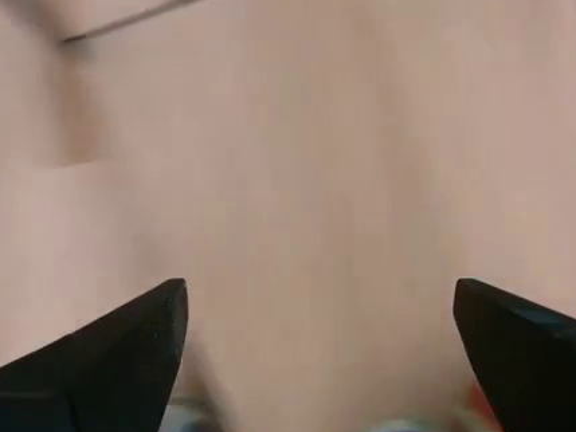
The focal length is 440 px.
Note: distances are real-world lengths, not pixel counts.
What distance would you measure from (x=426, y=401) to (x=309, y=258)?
86mm

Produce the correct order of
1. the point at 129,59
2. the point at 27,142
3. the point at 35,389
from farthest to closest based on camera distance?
the point at 27,142
the point at 129,59
the point at 35,389

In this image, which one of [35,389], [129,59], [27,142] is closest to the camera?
[35,389]

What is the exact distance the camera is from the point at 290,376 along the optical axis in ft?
0.64

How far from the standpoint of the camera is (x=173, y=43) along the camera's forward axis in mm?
193

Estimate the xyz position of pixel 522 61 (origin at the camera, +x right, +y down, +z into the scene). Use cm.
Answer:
(10.9, -7.2, 20.2)

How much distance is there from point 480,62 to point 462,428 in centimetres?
17.0

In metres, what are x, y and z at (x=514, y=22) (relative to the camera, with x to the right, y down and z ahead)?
(0.105, -0.090, 0.201)

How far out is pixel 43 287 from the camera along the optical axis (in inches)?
9.17

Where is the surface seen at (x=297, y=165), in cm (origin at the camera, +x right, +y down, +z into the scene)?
(0.4, -2.2, 19.5)

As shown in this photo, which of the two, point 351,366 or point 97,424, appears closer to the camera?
point 97,424

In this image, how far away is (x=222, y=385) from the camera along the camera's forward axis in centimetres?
19.3

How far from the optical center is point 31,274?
0.763 feet

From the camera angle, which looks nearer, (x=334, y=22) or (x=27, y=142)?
(x=334, y=22)

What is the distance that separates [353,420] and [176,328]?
0.441 ft

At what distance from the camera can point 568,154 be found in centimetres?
20.3

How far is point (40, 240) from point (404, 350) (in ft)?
0.64

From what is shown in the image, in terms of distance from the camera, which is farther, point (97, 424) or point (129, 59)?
point (129, 59)

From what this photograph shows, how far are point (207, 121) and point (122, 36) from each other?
0.172ft

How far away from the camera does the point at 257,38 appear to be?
194 millimetres

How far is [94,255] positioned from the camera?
23.5 cm

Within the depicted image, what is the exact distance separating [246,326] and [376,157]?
0.315 feet

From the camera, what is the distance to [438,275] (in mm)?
199
